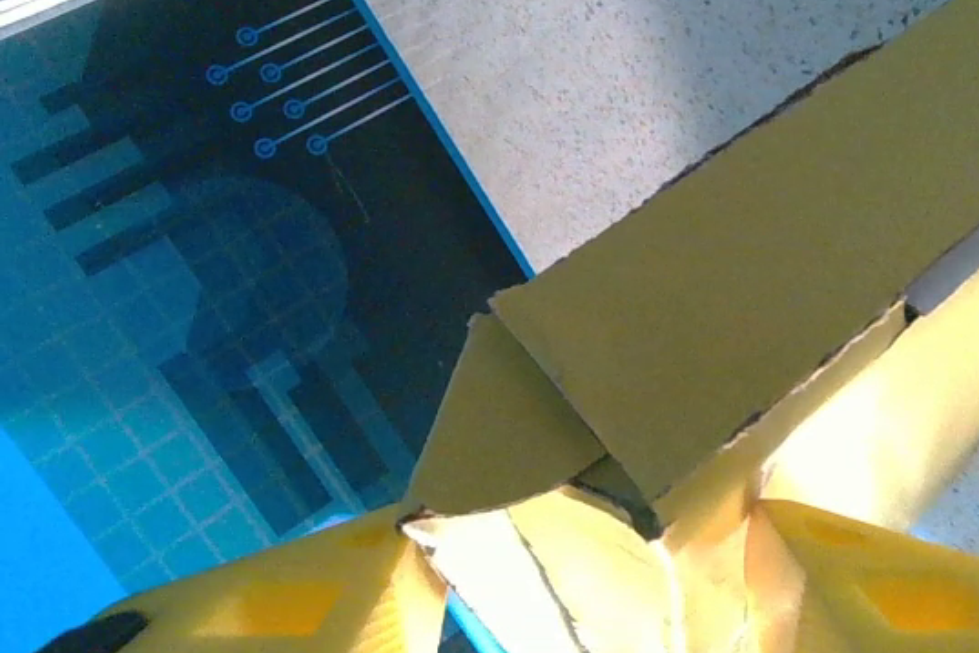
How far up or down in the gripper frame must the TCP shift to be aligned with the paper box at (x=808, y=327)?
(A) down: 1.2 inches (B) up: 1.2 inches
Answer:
(B) up: 1.2 inches
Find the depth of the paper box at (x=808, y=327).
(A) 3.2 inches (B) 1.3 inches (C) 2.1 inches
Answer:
(A) 3.2 inches
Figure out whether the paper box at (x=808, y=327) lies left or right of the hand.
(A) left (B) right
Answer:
(B) right
